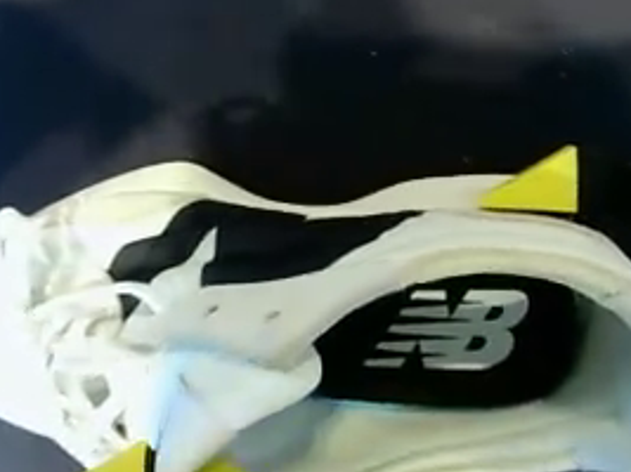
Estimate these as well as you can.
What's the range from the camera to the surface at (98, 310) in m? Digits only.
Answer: 0.138
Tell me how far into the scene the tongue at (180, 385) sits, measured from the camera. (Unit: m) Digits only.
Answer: 0.098
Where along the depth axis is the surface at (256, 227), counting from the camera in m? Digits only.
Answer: 0.141
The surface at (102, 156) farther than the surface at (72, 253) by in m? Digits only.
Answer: 0.052
